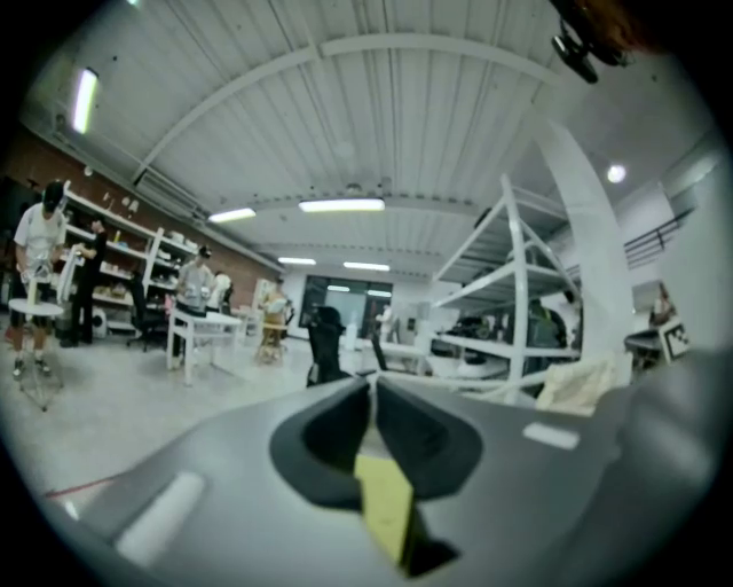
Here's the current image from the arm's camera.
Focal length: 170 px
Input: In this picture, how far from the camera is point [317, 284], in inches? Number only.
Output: 198.5
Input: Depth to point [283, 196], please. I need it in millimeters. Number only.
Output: 2536
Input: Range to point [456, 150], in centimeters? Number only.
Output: 138.4
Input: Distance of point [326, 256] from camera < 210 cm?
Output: no
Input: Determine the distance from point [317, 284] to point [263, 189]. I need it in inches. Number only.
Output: 121.1
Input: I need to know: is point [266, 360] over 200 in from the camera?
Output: no
